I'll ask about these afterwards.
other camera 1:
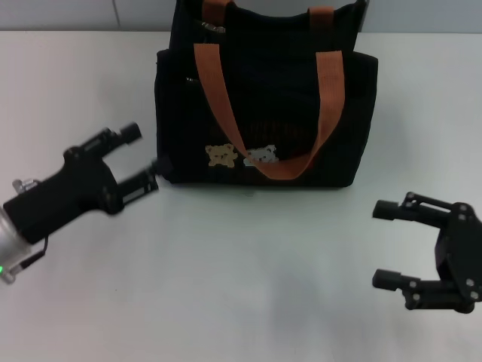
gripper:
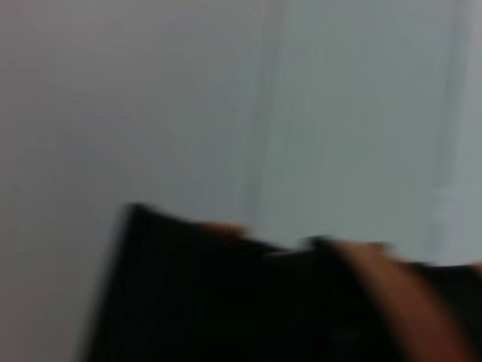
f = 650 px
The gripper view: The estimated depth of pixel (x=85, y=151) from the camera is 60.5 centimetres.
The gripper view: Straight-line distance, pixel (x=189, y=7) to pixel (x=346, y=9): 22.0 centimetres.
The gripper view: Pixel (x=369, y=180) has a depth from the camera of 82.1 centimetres.
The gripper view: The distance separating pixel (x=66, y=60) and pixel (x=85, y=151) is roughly 8.4 centimetres.
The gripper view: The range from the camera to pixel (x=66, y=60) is 58.1 centimetres.
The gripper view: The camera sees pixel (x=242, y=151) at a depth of 72.0 centimetres.
